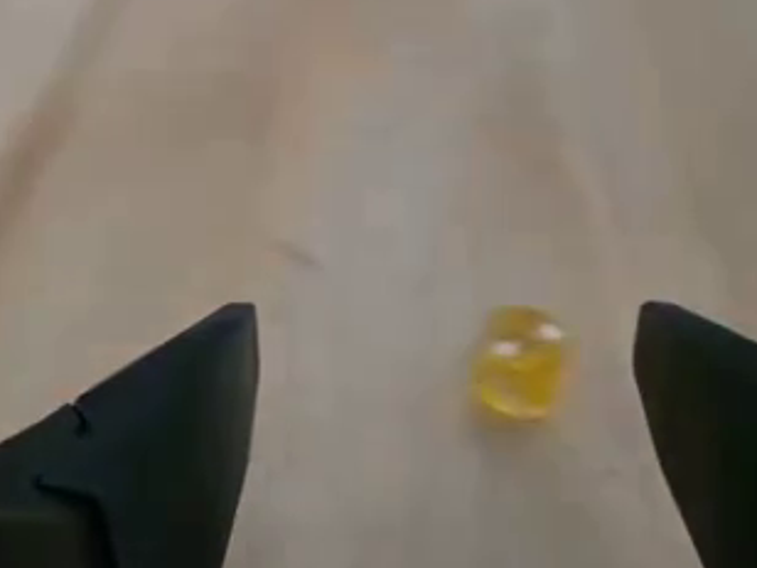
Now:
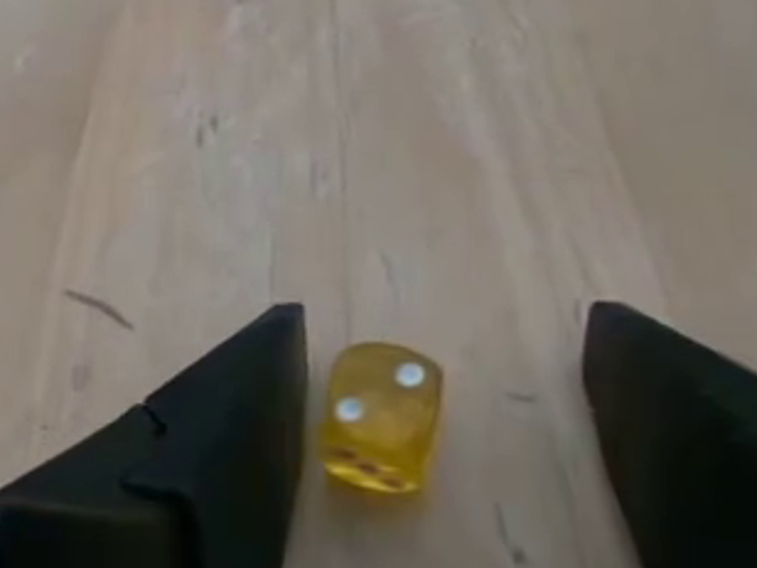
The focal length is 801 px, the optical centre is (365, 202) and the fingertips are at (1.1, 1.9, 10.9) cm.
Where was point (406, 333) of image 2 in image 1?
[531, 306]
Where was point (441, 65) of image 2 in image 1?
[554, 111]
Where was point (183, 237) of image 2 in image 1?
[361, 212]
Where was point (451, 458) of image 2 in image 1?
[573, 396]
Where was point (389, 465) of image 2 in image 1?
[524, 397]
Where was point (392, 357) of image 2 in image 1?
[533, 318]
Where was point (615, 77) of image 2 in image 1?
[691, 143]
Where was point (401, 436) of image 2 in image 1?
[536, 376]
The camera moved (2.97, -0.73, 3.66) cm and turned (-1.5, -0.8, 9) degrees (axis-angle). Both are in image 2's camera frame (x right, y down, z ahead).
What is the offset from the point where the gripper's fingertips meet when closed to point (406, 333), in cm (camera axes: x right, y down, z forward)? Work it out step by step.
Same point in image 1: (531, 306)
Lens distortion: small
With the camera's turn undone = (531, 306) rotated by (1.5, 0.8, -9) degrees = (555, 257)
Parallax in x = 555 − 406 = 149 px
Pixels from centre = 555 − 365 = 190 px
Depth = (focal length × move right − pixels from centre × move ahead) ÷ parallax = (801 × 2.97 − 190 × 3.66) ÷ 149 = (2378.97 − 695.4) ÷ 149 = 1683.57 ÷ 149 = 11.3 cm
Right of the camera = (x − centre x) × depth ÷ focal length = (406 − 365) × 11.3 ÷ 801 = 0.6 cm
Down from the camera = (y − centre y) × depth ÷ focal length = (333 − 202) × 11.3 ÷ 801 = 1.8 cm
From the fingertips = (right, down, depth) − fingertips = (0.6, 1.8, 11.3) − (1.1, 1.9, 10.9) = (-0.5, -0.1, 0.4) cm
If I closed now, would that point be between the fingertips? yes
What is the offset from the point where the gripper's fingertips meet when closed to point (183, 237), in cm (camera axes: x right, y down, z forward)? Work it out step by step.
Same point in image 1: (361, 212)
Lens distortion: small
With the camera's turn undone = (361, 212) rotated by (1.5, 0.8, -9) degrees = (372, 191)
Parallax in x = 372 − 183 = 189 px
Pixels from centre = 372 − 365 = 7 px
Depth = (focal length × move right − pixels from centre × move ahead) ÷ parallax = (801 × 2.97 − 7 × 3.66) ÷ 189 = (2378.97 − 25.62) ÷ 189 = 2353.35 ÷ 189 = 12.5 cm
Right of the camera = (x − centre x) × depth ÷ focal length = (183 − 365) × 12.5 ÷ 801 = -2.8 cm
Down from the camera = (y − centre y) × depth ÷ focal length = (237 − 202) × 12.5 ÷ 801 = 0.5 cm
From the fingertips = (right, down, depth) − fingertips = (-2.8, 0.5, 12.5) − (1.1, 1.9, 10.9) = (-3.9, -1.4, 1.6) cm
If I closed now, would that point be between the fingertips? no
